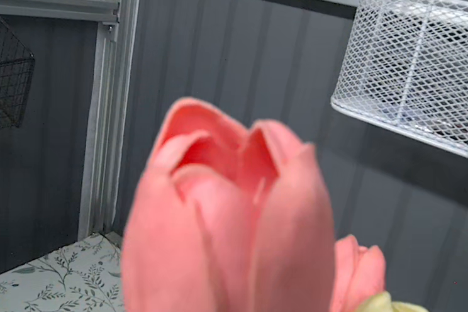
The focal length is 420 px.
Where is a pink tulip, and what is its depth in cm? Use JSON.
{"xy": [219, 307], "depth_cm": 6.8}
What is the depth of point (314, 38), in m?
0.517
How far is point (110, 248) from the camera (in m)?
0.720
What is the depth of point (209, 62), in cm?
61.6
